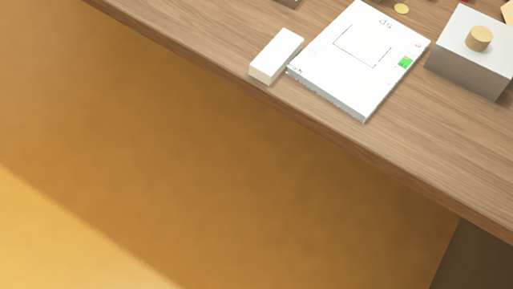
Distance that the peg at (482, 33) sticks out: 2.0 centimeters
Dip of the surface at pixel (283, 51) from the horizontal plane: 0°
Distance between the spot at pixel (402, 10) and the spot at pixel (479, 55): 16.1 centimeters
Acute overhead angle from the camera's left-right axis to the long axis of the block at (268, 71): 57°
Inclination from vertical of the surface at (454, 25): 90°
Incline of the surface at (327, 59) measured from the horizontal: 0°
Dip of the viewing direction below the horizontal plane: 55°
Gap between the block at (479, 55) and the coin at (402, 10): 6.4 centimeters
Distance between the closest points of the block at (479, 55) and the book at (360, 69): 0.9 centimeters
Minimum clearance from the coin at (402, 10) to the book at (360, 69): 3.6 centimeters
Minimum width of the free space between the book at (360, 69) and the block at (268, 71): 0.5 centimeters
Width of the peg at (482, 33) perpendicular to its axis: 3.2 centimeters
